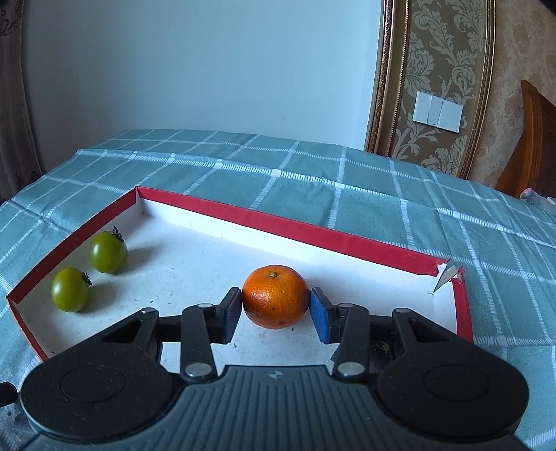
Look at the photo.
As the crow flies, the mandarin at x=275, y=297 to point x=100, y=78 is 898 mm.
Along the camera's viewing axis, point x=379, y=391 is 46 mm out.
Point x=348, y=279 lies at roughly 201 mm from the camera.
